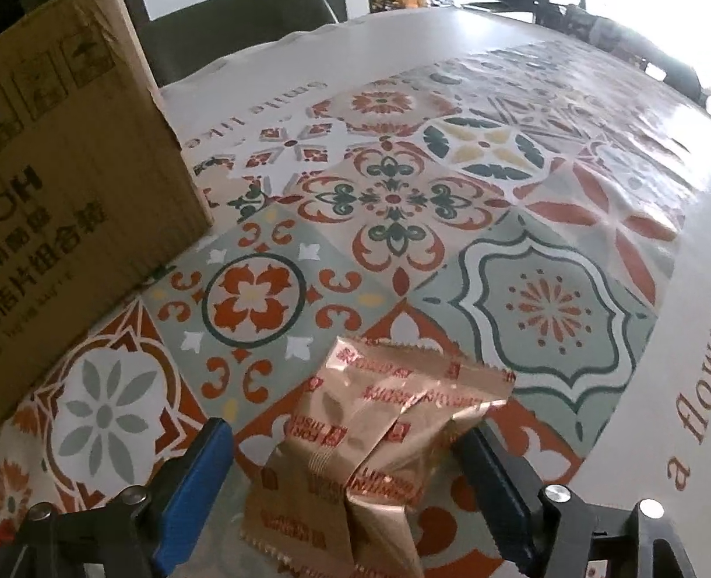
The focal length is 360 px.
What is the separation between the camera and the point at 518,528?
0.061 meters

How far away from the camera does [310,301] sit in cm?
15.6

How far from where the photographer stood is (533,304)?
14.6cm

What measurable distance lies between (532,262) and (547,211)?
0.148 ft

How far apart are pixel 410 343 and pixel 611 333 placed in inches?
3.78

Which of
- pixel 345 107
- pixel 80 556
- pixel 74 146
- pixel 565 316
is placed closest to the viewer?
pixel 80 556

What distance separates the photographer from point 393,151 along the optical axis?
222 mm

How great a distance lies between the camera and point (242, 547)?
96 millimetres

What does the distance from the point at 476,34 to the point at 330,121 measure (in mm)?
397

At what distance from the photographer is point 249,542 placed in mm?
97

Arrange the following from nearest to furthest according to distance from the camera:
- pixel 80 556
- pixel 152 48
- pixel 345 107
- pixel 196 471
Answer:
pixel 80 556 → pixel 196 471 → pixel 345 107 → pixel 152 48

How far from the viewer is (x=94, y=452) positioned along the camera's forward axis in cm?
11.7

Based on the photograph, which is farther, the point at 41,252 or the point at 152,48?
the point at 152,48

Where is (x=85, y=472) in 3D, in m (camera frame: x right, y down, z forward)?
(-0.121, 0.079, 0.111)

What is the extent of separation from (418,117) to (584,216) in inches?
5.62

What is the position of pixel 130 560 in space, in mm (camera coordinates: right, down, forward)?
(-44, 51, 44)

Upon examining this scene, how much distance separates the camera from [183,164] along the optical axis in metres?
0.152

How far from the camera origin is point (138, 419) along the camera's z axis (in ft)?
0.416

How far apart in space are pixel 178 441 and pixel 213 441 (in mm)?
41

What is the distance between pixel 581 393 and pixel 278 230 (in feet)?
0.535

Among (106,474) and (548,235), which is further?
(548,235)

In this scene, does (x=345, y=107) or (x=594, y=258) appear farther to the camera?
(x=345, y=107)

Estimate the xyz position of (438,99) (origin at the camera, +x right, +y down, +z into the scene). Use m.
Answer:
(0.071, -0.164, 0.273)
